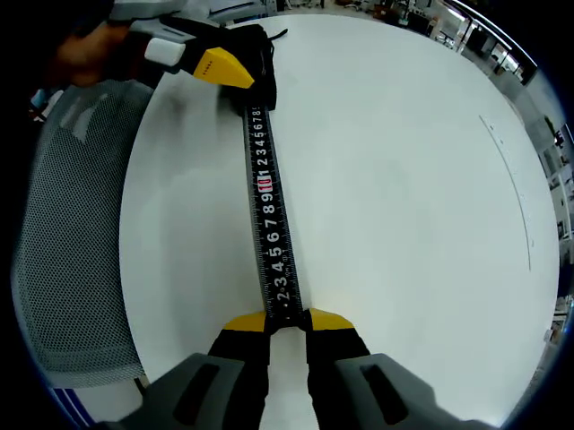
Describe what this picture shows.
A gripper with yellow-tipped fingers holds the end of a black measuring tape stretched over a white table, while a gloved hand is at the other end and a grey mesh chair is on the left.

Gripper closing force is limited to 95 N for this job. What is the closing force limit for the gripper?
The closing force is limited to 95 N.

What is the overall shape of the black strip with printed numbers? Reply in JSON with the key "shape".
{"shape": "long, narrow strip"}

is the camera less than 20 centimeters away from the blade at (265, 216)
Yes

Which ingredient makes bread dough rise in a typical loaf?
Yeast

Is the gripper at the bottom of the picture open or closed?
Closed on the tape

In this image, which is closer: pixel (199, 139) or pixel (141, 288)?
Pixel (141, 288)

